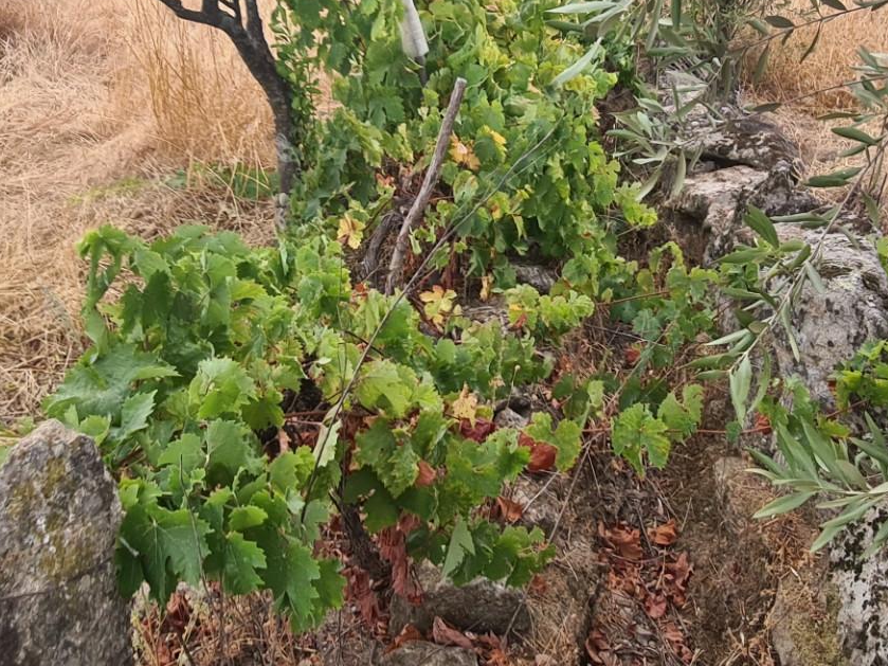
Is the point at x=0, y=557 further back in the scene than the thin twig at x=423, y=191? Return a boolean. false
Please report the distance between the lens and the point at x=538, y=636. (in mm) 2145 millimetres
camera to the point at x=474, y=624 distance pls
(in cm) 217.3 centimetres
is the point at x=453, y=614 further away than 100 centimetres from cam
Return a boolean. true
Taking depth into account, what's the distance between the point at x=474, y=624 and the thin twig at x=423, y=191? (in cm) 96.8 centimetres
